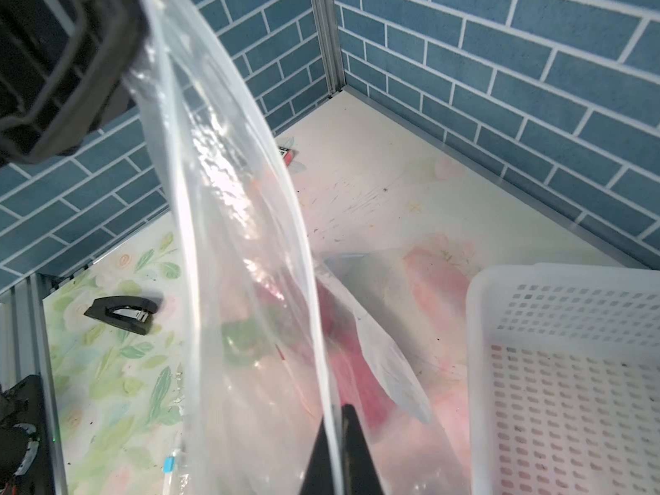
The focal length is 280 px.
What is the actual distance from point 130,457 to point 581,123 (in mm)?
672

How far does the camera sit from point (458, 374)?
33.0 centimetres

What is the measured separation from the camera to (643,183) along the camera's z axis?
321mm

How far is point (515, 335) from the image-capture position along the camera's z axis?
332 millimetres

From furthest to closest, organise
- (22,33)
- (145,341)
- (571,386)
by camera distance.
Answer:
1. (145,341)
2. (571,386)
3. (22,33)

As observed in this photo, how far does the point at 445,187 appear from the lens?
463 millimetres

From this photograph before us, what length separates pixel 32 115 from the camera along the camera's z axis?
93 mm

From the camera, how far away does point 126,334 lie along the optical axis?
1.429ft

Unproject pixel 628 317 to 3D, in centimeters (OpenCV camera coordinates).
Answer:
(30.2, 6.6, 27.8)

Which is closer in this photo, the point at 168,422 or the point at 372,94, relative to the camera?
the point at 168,422

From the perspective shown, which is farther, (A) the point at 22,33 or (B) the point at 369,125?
(B) the point at 369,125

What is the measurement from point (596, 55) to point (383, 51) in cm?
33.2

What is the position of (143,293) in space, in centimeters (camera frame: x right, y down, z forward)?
(-30.8, 7.2, 46.8)

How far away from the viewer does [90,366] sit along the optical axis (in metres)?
0.422

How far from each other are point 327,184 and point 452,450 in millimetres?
402

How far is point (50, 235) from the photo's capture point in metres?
0.517

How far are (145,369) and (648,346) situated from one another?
2.039 feet

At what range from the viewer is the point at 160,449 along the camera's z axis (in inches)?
13.69

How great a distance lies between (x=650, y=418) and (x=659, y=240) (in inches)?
7.76

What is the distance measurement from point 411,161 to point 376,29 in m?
0.230

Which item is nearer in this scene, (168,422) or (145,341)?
(168,422)

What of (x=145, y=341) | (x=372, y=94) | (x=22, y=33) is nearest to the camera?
(x=22, y=33)

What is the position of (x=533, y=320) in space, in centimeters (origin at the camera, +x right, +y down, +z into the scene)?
(22.9, 7.7, 31.1)
